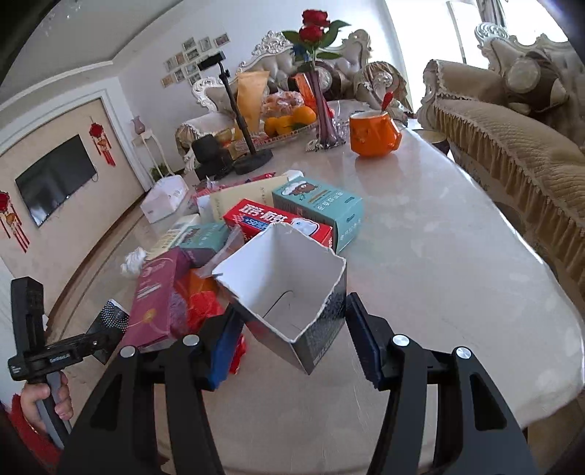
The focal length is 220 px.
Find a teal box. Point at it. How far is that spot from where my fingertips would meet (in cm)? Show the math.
Where the fingertips would meet: pixel (298, 301), depth ≈ 12.9 cm
Teal box: pixel (322, 208), depth ≈ 20.2 cm
Ahead = object depth − fingertip depth = 20.2 − 12.9 = 7.3 cm
Right of the fingertips ≈ 2.2 cm
Down from the fingertips ≈ -6.5 cm
Total distance = √(ahead² + right² + down²) = √(7.3² + 2.2² + (-6.5)²) = 10.0 cm
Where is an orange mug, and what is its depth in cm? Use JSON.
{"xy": [373, 135], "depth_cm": 35.4}
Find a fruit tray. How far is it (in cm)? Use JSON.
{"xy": [289, 120], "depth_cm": 61.2}
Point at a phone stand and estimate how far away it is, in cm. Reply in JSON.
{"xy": [252, 161], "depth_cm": 53.7}
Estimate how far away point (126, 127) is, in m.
2.40
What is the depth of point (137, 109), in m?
2.40
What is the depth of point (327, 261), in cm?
10.0
